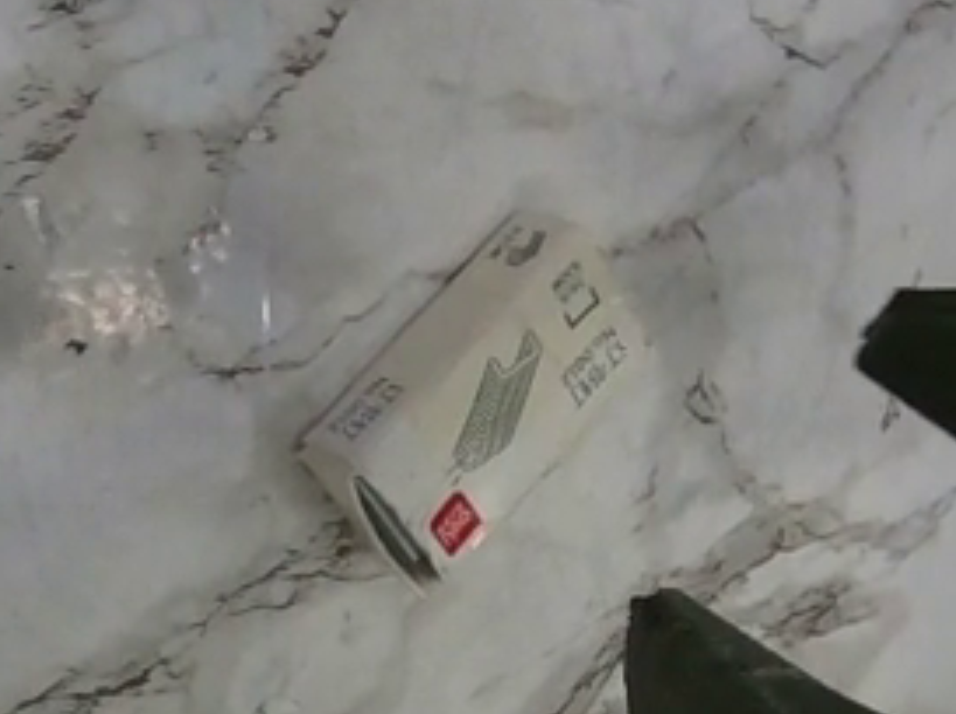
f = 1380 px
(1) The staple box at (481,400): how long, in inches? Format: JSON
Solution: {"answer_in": 2.4}
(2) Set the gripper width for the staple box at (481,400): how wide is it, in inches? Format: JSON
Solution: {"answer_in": 1.4}
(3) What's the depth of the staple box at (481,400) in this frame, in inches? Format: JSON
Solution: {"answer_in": 8.5}
